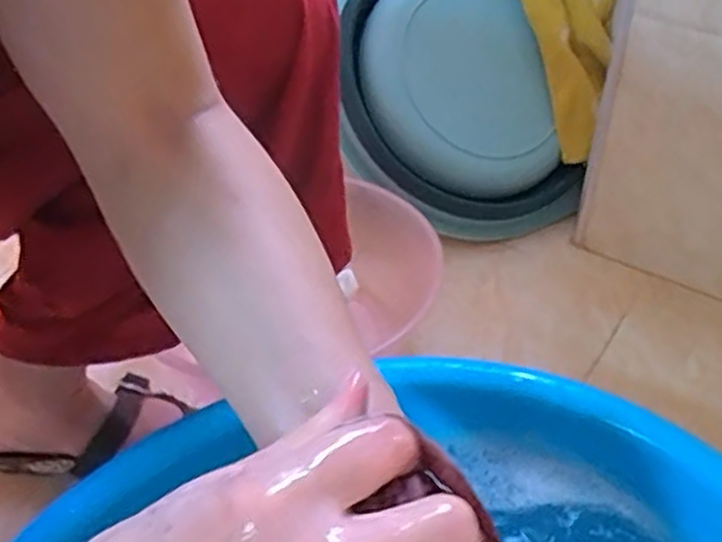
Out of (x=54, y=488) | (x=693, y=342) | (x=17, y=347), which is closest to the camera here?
(x=17, y=347)

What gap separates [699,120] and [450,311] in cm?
31.5

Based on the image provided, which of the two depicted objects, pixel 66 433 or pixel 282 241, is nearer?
pixel 282 241

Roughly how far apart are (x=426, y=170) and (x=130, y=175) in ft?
1.72

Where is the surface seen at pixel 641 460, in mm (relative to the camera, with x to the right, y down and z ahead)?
(179, 121, 463)

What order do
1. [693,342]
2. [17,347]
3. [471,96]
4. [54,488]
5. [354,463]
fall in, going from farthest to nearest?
[471,96] > [693,342] > [54,488] > [17,347] > [354,463]

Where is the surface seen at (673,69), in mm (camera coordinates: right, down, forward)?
(300, -194, 695)

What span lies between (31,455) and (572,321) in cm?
51.5

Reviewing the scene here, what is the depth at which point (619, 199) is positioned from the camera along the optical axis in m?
0.82

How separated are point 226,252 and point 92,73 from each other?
0.280 feet

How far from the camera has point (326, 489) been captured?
0.22 meters

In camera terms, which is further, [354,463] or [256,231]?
[256,231]

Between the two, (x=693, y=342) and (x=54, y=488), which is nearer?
(x=54, y=488)

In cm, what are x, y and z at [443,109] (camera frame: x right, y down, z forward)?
(9.1, -17.7, 82.0)

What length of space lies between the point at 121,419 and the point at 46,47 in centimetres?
38.4

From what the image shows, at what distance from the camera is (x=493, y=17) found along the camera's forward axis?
842 mm

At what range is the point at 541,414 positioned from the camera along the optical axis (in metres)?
0.49

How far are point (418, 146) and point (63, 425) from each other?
439 mm

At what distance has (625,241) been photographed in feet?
2.73

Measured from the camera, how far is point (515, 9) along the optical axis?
0.85 m

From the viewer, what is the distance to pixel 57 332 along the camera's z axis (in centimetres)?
55.6

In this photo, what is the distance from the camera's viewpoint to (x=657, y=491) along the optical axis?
17.99 inches

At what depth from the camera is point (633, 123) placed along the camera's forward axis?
75.9cm
